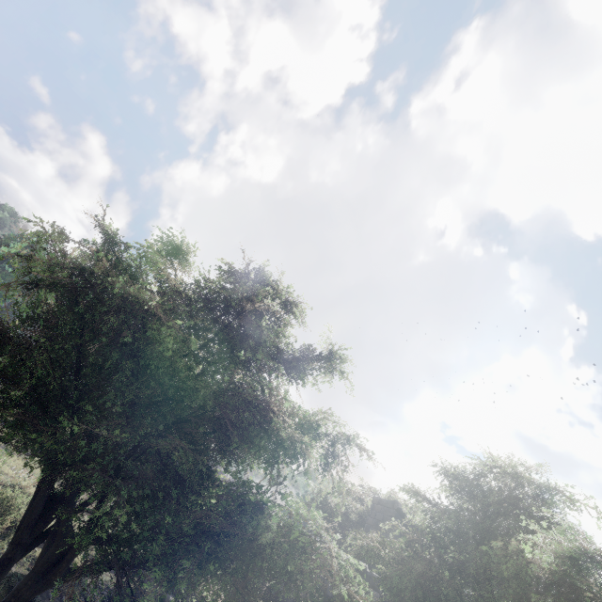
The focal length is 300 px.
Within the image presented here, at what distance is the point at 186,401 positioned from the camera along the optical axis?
413 centimetres

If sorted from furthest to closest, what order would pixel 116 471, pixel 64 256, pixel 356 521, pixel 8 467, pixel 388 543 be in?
1. pixel 356 521
2. pixel 8 467
3. pixel 388 543
4. pixel 116 471
5. pixel 64 256

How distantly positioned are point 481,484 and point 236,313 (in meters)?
7.65

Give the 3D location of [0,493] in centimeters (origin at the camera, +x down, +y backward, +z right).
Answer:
(669, -1046, -1044)

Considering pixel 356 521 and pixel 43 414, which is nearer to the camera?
pixel 43 414

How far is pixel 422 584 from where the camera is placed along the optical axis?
18.4 feet

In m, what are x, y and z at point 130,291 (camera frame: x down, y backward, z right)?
(-0.12, -3.79, -2.15)

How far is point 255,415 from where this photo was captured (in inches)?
172

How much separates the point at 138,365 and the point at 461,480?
7.96 m

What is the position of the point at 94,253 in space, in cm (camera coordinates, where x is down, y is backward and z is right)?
(-62, -392, -269)

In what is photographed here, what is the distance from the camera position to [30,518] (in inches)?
205

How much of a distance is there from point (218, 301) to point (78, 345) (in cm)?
234

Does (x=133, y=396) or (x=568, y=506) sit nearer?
(x=133, y=396)

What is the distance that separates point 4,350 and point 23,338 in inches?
11.3

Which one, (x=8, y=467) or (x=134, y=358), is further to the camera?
(x=8, y=467)

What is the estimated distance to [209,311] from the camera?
19.1ft

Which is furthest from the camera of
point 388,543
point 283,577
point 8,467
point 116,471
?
point 8,467

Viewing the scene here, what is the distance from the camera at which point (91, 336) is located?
15.0ft

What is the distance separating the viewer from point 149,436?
4000 mm

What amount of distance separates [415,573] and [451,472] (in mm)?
2884

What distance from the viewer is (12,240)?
28703 millimetres

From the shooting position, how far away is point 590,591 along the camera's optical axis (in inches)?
111

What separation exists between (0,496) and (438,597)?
13.6 meters
